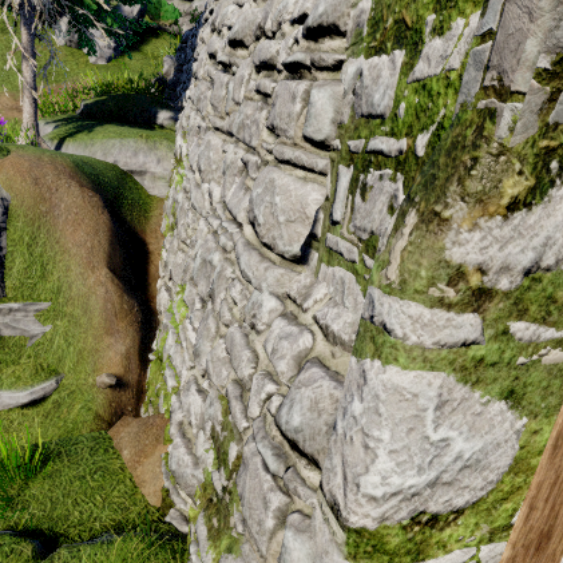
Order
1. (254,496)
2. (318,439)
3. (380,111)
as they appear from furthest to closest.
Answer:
(254,496), (380,111), (318,439)

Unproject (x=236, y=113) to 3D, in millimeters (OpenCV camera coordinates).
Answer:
(-446, -1749, 4801)

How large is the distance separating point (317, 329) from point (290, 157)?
1287 mm

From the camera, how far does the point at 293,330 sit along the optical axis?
8.75ft

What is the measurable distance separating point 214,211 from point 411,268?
13.5ft

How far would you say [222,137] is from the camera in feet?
17.7

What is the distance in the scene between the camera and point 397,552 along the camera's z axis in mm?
1627

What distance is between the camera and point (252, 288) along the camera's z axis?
3428 mm

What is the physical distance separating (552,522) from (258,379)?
1.79m

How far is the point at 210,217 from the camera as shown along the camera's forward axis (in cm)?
501

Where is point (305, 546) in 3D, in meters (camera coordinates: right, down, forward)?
(0.12, 1.30, 1.97)

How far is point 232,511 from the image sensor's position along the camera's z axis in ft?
9.22

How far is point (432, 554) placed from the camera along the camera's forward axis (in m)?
1.68

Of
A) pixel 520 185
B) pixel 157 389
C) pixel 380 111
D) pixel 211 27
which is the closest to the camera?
pixel 520 185

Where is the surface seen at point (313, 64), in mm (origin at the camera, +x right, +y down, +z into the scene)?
(231, -1401, 2955)

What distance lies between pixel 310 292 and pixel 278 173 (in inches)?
37.2

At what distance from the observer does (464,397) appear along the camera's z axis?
58.0 inches

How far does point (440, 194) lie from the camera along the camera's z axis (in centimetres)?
134

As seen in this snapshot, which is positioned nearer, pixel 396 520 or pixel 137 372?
pixel 396 520

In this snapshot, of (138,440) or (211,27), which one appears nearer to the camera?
(138,440)

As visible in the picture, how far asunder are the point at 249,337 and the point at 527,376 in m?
2.08

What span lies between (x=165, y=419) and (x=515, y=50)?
4.64 metres

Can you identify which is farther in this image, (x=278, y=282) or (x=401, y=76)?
(x=278, y=282)
